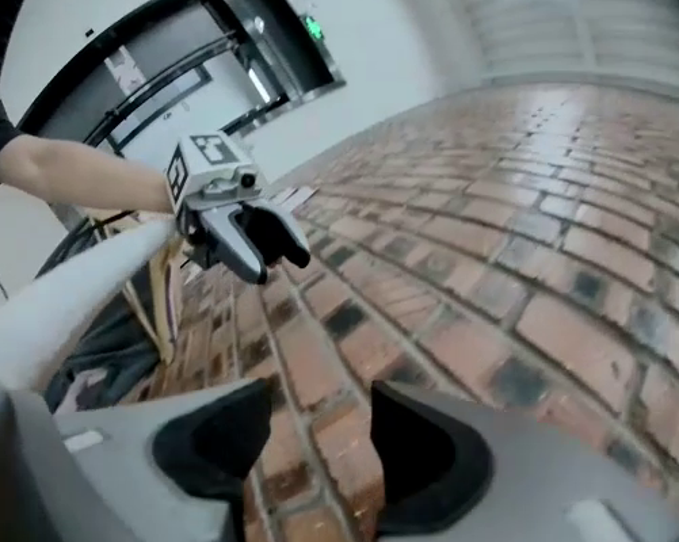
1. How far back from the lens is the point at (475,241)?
0.228 m
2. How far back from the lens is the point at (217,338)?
0.309 m
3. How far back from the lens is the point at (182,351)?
0.324 m
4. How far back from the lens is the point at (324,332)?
0.229 m
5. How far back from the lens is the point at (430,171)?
0.437 m
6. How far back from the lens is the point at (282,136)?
1.794 m
